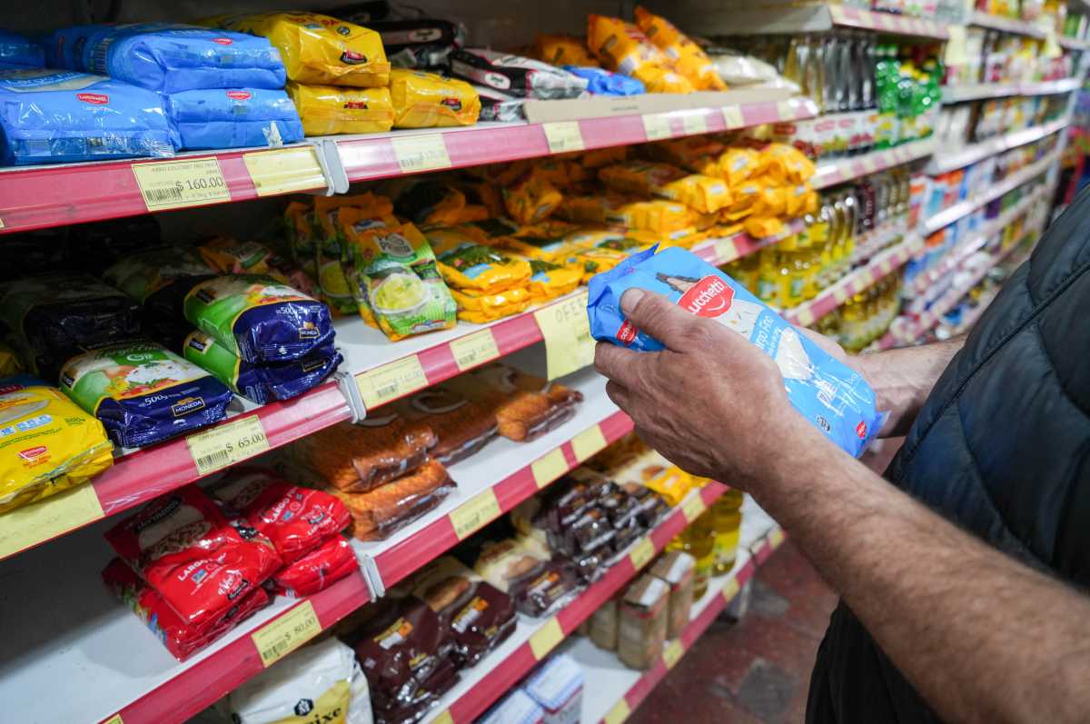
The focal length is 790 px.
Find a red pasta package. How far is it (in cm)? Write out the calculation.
Pixel: (193, 553)
Edges: (116, 524), (261, 581)
Span in the image = √((261 − 116)² + (581 − 524)²) = 156 px
Physical span ≈ 13.9 cm
Distance from the camera = focal length × physical span / span in the image = 790 × 13.9 / 156 = 70.4 cm
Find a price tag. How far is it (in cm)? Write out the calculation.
Pixel: (181, 183)
Edges: (136, 183), (225, 183)
Span in the image = 225 − 136 = 89 px
Physical span ≈ 6.5 cm
Distance from the camera = focal length × physical span / span in the image = 790 × 6.5 / 89 = 57.7 cm
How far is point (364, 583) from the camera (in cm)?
78.0
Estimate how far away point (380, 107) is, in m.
0.749
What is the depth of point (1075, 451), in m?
0.418
